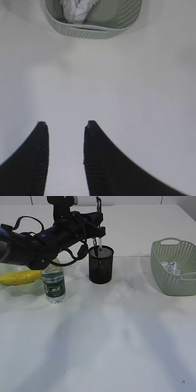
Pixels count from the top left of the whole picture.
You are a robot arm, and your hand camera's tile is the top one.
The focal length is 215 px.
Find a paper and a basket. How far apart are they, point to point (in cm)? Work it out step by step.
Paper: pixel (77, 0), depth ~ 37.7 cm
Basket: pixel (119, 22), depth ~ 39.8 cm
Difference across the image ~ 8.4 cm
Depth difference = 39.8 - 37.7 = 2.1 cm
Distance = sqrt(difference across the image**2 + depth difference**2) = sqrt(8.4**2 + 2.1**2) = 8.7 cm
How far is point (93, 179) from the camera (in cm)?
9.3
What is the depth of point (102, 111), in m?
0.40
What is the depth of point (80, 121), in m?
0.40
